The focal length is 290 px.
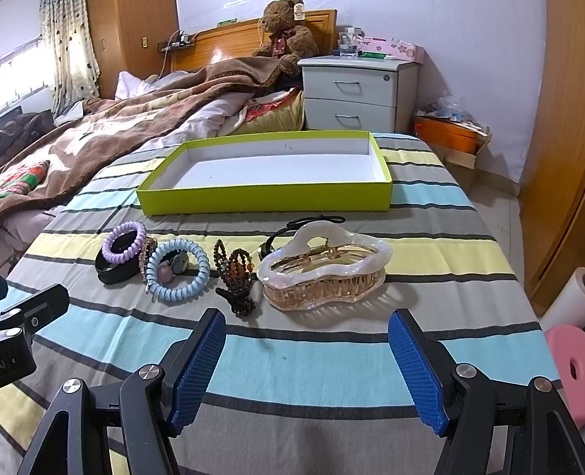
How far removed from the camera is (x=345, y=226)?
0.873 feet

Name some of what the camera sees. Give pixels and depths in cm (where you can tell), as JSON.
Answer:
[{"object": "shallow lime-green box", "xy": [260, 200], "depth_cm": 28.4}, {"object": "blue coil band", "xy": [178, 270]}, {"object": "purple coil band", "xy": [124, 242]}]

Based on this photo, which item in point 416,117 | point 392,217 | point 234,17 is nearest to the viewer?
point 392,217

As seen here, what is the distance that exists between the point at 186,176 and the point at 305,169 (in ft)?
0.55

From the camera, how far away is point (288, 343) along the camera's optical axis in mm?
178

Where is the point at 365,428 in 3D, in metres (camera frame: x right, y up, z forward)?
(0.039, -0.105, 0.129)

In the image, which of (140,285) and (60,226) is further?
(60,226)

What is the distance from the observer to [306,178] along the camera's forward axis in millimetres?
342

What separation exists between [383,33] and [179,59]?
62.99 inches

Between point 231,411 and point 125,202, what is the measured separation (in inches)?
12.52

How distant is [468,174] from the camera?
1.08m

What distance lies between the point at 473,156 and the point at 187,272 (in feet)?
4.06

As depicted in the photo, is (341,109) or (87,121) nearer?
(341,109)

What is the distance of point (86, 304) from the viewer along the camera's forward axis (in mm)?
211

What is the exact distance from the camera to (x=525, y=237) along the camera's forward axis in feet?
2.77

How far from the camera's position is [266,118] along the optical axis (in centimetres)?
103.3

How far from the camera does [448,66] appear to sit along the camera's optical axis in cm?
105.4

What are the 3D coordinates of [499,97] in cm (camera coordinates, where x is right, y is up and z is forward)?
(97.8, 68.0, 98.5)
